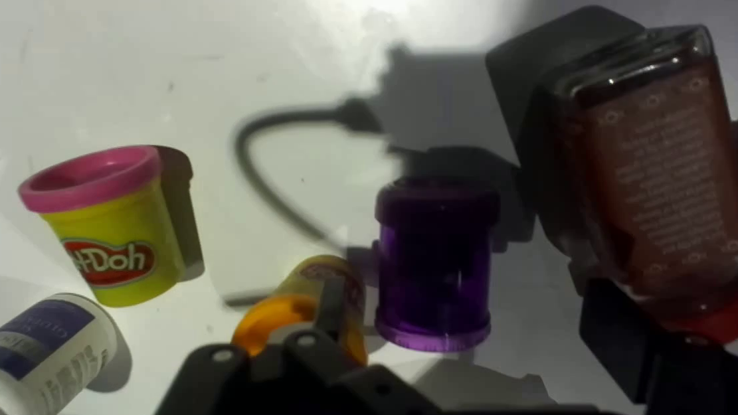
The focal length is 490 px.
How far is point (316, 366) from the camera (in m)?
0.107
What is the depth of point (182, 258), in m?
0.233
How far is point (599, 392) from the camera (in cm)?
23.3
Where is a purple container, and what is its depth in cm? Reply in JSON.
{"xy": [436, 212], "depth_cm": 16.4}
